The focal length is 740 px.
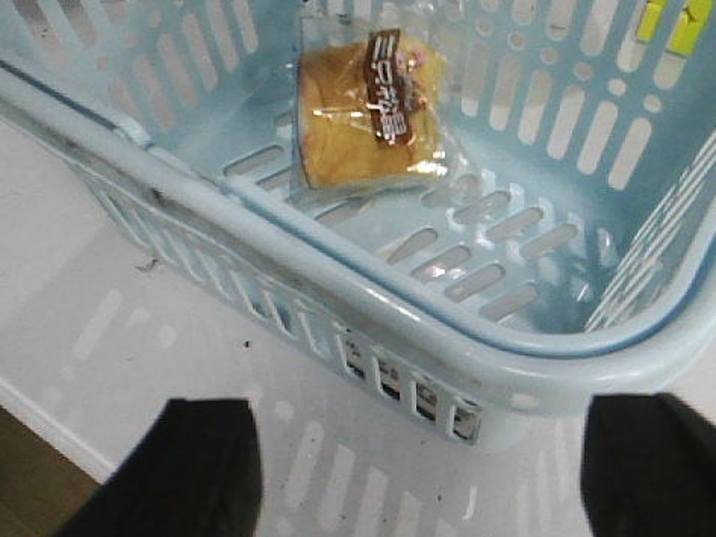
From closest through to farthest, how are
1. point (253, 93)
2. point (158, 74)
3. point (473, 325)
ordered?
1. point (473, 325)
2. point (158, 74)
3. point (253, 93)

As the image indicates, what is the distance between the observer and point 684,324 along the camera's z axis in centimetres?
19.4

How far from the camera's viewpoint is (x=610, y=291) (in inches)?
14.00

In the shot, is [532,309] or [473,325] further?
[532,309]

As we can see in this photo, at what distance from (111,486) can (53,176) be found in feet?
1.323

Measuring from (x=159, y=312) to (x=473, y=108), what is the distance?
0.689ft

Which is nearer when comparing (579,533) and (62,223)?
(579,533)

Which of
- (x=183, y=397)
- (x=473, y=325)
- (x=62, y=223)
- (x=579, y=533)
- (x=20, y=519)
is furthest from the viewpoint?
(x=20, y=519)

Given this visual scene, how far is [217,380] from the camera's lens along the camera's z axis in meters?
0.391

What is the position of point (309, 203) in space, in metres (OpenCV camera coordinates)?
(-0.028, -0.038, 0.435)

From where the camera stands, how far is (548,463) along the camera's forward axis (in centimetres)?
36.4

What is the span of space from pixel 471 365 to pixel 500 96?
255mm

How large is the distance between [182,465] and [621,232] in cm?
36.4

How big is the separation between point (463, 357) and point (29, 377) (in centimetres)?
28.2

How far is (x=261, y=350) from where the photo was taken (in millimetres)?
398

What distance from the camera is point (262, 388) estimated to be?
0.388 m

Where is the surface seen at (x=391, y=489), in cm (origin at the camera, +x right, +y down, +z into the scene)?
(1.6, 10.6, 36.1)

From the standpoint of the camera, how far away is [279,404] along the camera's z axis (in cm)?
38.3

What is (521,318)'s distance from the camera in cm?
39.4

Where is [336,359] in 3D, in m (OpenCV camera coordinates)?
(-0.010, 0.044, 0.360)

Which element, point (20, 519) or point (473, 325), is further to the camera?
point (20, 519)

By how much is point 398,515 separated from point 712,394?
173mm

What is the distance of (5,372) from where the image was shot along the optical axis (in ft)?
1.304
